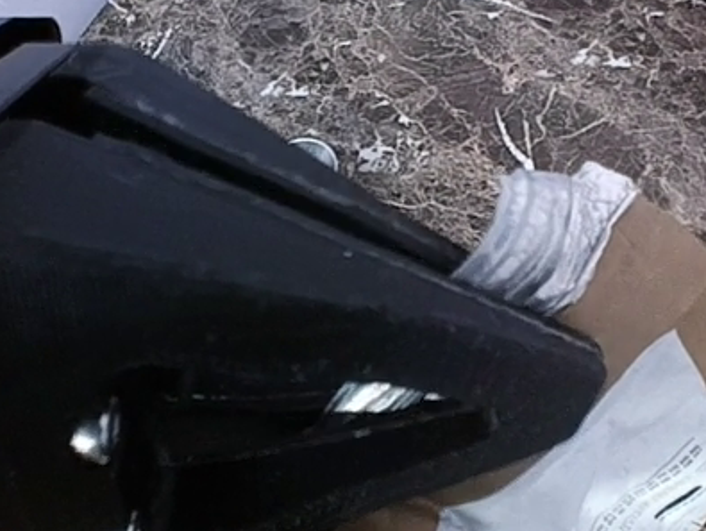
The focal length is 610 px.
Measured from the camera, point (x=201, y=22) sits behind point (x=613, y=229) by 449 mm.
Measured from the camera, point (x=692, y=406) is 126 mm away.
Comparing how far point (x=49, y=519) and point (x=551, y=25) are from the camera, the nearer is point (x=49, y=519).
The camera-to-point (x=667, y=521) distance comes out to 176 mm.
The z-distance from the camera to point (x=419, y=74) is 448 mm.
